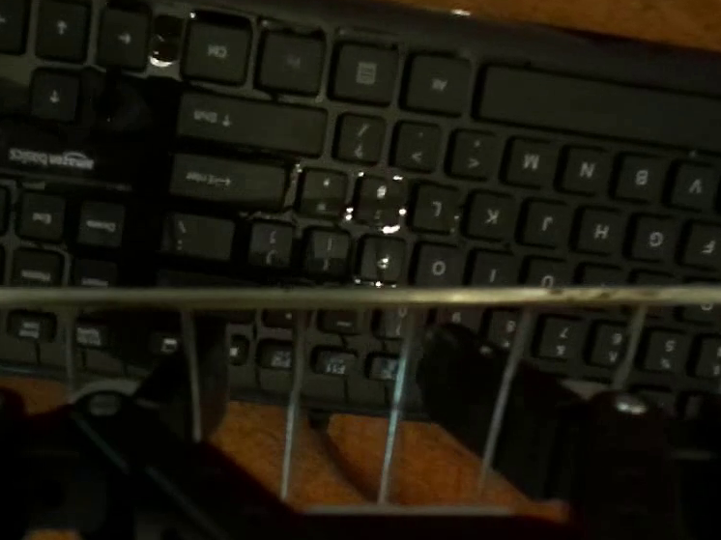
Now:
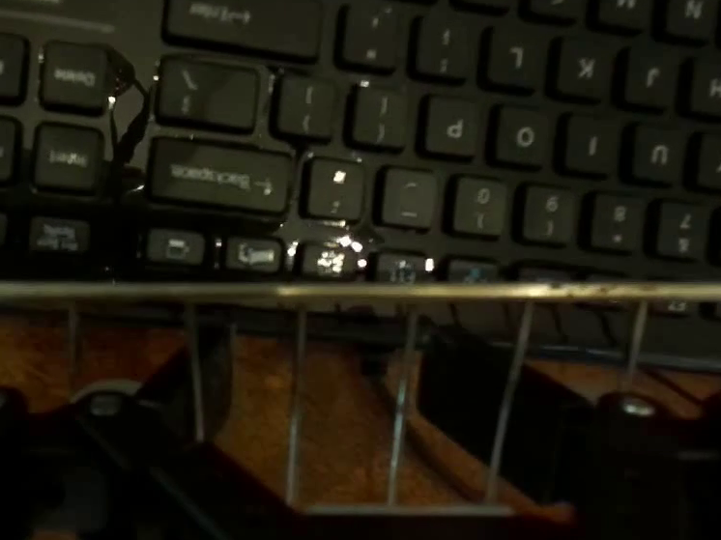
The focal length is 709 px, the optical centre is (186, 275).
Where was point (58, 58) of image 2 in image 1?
[89, 211]
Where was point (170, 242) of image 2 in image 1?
[165, 341]
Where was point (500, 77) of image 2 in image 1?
[421, 225]
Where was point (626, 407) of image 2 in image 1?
on the gripper
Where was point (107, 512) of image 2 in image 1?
on the gripper
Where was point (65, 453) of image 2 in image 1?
on the gripper
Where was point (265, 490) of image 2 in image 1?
on the gripper
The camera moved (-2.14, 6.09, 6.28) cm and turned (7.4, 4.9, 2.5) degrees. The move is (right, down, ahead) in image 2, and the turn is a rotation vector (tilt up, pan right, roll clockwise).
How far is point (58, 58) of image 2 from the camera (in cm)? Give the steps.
In image 1: (89, 211)
Lens distortion: small
Without the rotation = (89, 211) rotated by (-7.4, -4.9, -2.5) degrees = (26, 308)
Parallax in y = 308 - 58 = 250 px
Pixels from centre = 308 - 275 = 33 px
Depth = (focal length * move down - pixels from centre * move ahead) / parallax = (709 * 6.09 - 33 * 6.28) / 250 = (4317.81 - 207.24) / 250 = 4110.57 / 250 = 16.4 cm
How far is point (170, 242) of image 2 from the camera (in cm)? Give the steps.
In image 1: (165, 341)
Lens distortion: small
Without the rotation = (165, 341) rotated by (-7.4, -4.9, -2.5) degrees = (108, 438)
Parallax in y = 438 - 242 = 196 px
Pixels from centre = 438 - 275 = 163 px
Depth = (focal length * move down - pixels from centre * move ahead) / parallax = (709 * 6.09 - 163 * 6.28) / 196 = (4317.81 - 1023.64) / 196 = 3294.17 / 196 = 16.8 cm
